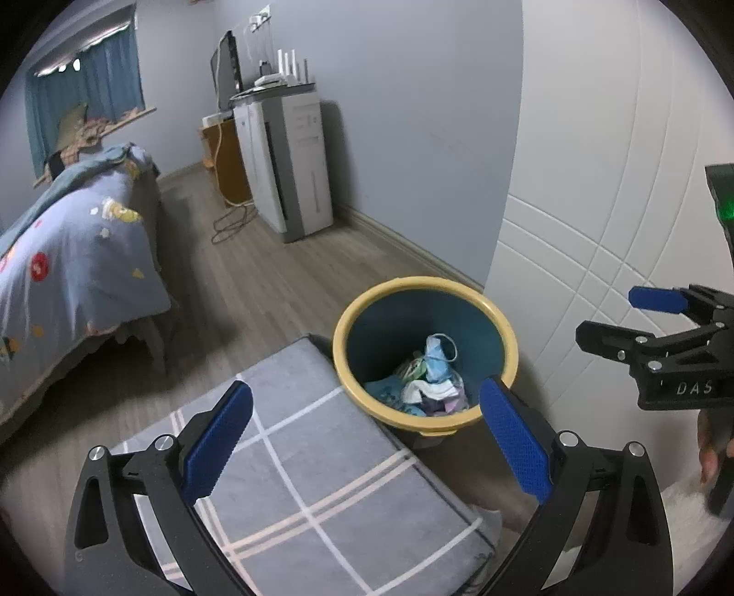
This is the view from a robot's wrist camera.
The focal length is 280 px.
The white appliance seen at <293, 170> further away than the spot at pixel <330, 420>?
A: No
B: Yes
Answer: B: Yes
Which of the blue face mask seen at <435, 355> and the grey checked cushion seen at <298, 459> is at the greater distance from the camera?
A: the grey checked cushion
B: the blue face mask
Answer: B: the blue face mask
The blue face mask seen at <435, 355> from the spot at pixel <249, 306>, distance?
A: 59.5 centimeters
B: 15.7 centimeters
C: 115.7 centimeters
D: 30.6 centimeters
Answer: A: 59.5 centimeters
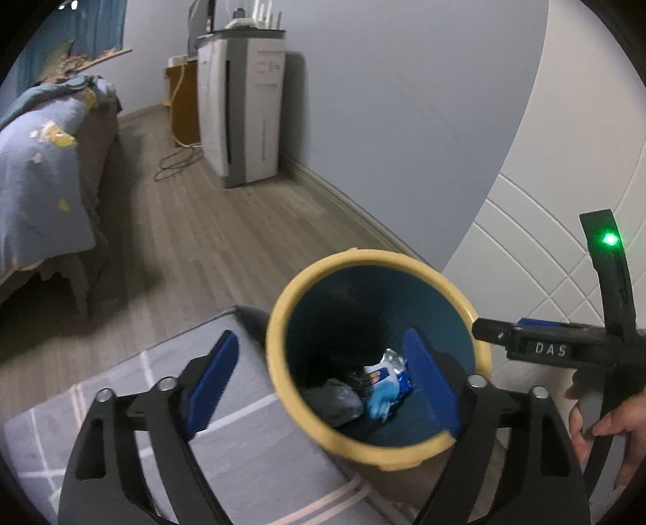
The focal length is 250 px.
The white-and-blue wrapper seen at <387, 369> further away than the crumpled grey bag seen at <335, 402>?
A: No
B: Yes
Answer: B: Yes
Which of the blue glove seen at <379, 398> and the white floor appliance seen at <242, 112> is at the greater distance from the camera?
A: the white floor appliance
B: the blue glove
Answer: A: the white floor appliance
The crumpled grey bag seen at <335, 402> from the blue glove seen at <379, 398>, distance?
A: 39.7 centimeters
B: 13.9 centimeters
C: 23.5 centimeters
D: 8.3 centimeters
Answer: D: 8.3 centimeters
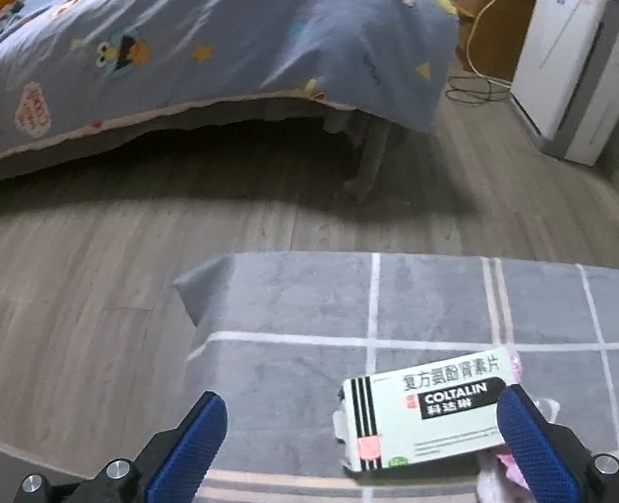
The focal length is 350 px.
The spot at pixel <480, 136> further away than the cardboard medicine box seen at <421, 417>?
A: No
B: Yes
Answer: B: Yes
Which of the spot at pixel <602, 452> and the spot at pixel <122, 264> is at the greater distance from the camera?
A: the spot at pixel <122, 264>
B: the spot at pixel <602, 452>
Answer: A: the spot at pixel <122, 264>
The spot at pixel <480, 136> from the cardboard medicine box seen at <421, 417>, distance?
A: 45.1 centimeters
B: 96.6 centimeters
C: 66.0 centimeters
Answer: B: 96.6 centimeters
